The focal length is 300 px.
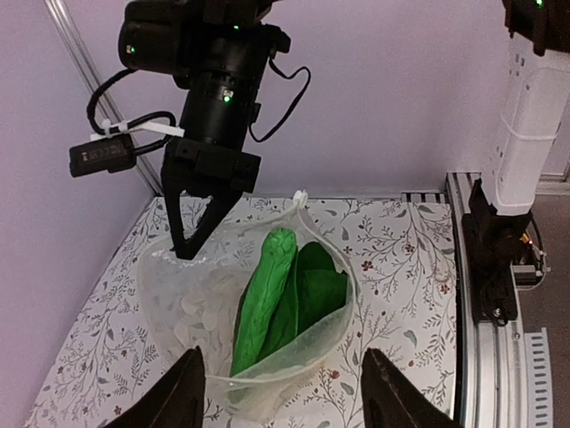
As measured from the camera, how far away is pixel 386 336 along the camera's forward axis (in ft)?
1.23

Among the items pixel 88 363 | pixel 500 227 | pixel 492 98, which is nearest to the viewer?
pixel 500 227

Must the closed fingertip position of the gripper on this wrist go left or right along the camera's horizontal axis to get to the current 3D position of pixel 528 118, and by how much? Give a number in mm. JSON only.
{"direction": "right", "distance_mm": 222}

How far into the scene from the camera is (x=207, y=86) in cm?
21.3

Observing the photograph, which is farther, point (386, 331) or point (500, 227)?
point (386, 331)

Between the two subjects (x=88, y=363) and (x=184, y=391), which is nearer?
(x=184, y=391)

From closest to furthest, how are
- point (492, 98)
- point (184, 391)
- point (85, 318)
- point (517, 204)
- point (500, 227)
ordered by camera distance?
point (184, 391) < point (517, 204) < point (500, 227) < point (492, 98) < point (85, 318)

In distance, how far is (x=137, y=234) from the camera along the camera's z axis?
67.3cm

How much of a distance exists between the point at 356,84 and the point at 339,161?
0.17m

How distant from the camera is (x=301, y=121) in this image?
0.56m

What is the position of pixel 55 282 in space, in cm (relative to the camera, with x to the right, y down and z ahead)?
(-48.0, 15.2, 50.8)

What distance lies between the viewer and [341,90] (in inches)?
19.45

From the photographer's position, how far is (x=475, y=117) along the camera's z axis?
0.45 m

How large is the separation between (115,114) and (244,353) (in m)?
0.65

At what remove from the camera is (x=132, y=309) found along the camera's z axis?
51.5cm

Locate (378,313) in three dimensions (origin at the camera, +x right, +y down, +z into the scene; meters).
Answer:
(0.138, 0.147, 0.402)

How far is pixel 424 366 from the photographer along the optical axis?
328mm

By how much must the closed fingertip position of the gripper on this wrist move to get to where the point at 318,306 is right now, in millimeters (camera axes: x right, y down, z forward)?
(31, 30, 157)

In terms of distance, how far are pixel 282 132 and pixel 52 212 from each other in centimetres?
51.2

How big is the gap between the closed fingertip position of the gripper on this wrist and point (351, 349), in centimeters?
32.7

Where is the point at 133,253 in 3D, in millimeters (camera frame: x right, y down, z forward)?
(-339, 99, 630)

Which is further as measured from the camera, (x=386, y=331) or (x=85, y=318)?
(x=85, y=318)

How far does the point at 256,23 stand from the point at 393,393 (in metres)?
0.22

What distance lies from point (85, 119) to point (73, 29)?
217mm

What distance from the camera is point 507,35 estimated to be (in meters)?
0.33

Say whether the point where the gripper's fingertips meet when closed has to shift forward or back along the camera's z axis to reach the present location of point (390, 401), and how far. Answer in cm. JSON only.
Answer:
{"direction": "back", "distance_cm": 2.9}

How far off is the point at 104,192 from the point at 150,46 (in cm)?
55.3
